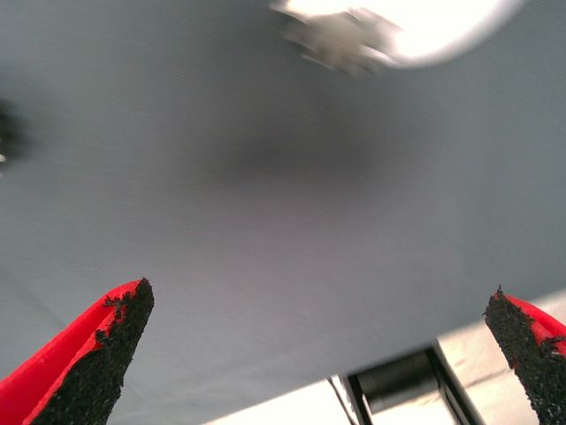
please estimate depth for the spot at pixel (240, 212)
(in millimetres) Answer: About 205 millimetres from the camera.
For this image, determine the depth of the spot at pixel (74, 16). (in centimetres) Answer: I'd say 14.0 centimetres.
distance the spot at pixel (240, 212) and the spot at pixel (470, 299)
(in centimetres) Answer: My estimate is 21.4 centimetres.
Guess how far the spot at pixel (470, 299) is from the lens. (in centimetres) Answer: 29.0 centimetres, roughly.
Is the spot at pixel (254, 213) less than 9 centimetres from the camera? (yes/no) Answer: No.
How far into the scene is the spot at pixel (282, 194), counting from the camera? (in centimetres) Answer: 20.3 centimetres, roughly.
